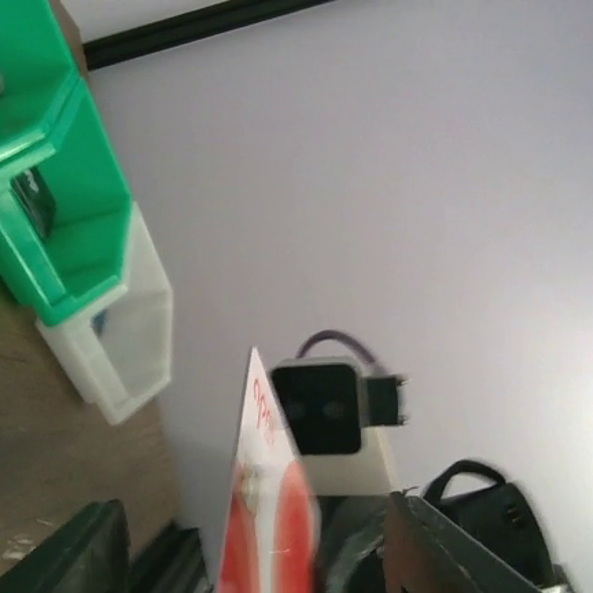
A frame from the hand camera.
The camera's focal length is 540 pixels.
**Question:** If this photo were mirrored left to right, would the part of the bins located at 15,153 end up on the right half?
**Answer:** yes

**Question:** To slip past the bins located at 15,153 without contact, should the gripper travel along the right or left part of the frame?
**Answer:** right

